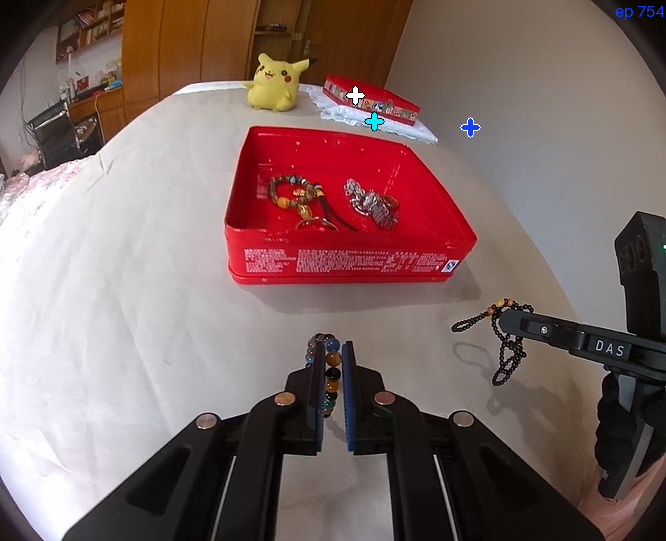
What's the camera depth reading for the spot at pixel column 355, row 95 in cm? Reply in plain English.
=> Approximately 54.3 cm.
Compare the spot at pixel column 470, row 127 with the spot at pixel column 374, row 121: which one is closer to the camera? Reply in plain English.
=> The closer one is the spot at pixel column 374, row 121.
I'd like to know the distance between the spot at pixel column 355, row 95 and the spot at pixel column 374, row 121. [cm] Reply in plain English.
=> The distance is about 9.2 cm.
